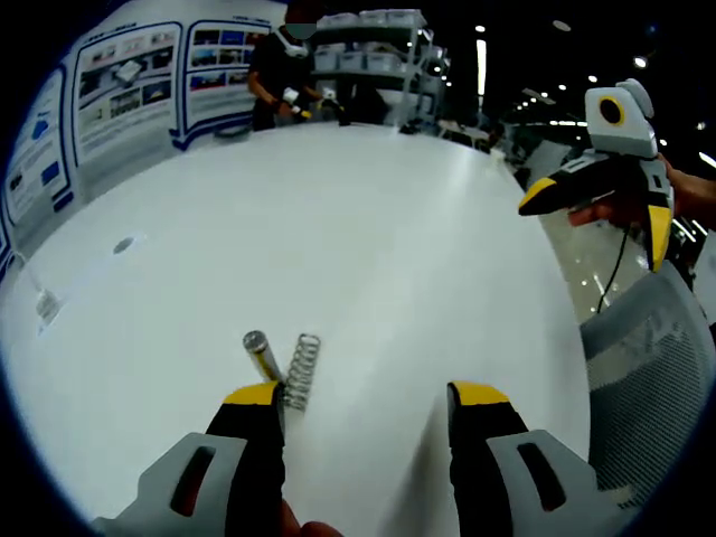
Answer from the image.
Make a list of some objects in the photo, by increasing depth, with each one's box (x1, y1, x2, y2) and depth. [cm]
silver cylindrical battery: [243, 330, 283, 381]; 9.4 cm
metal spring: [284, 333, 321, 411]; 14.1 cm
plastic storage bin: [423, 76, 444, 94]; 221.7 cm

